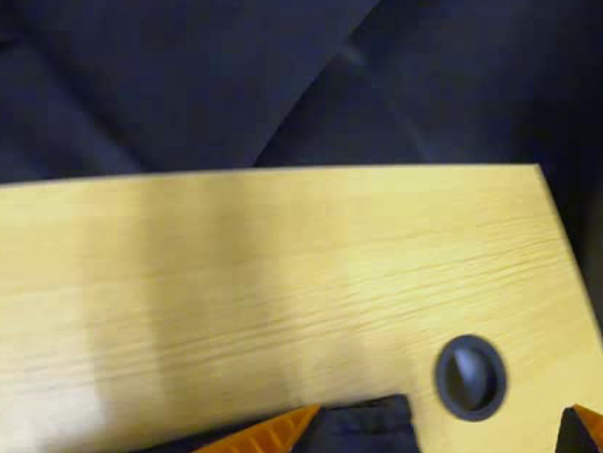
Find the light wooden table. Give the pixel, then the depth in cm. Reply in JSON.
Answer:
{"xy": [119, 300], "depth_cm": 18.2}

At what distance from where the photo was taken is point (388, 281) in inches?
9.19

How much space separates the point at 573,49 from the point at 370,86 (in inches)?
9.81

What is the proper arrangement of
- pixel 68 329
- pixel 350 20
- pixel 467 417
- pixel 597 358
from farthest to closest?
pixel 350 20 → pixel 597 358 → pixel 467 417 → pixel 68 329

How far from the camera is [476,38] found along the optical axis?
306mm

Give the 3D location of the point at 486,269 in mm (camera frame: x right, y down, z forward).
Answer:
(111, 30, 262)

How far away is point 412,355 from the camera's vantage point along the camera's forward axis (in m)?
0.221

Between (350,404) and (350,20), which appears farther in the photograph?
(350,20)

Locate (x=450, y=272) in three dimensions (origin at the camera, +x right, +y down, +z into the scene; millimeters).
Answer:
(84, 30, 251)

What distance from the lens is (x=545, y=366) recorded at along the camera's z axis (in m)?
0.248

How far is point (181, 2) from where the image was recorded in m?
0.443

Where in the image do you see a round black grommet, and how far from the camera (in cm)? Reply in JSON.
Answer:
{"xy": [470, 377], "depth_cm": 22.6}

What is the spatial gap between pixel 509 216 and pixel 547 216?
1.62 inches

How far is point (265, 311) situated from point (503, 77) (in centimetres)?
25.0

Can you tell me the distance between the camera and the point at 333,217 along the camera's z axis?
236 millimetres

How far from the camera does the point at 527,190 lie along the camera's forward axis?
12.04 inches

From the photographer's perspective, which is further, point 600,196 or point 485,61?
point 485,61

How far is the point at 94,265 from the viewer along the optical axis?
0.184 m

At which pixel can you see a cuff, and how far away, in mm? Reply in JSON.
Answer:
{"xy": [373, 416], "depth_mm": 192}

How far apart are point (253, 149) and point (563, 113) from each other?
1.452ft
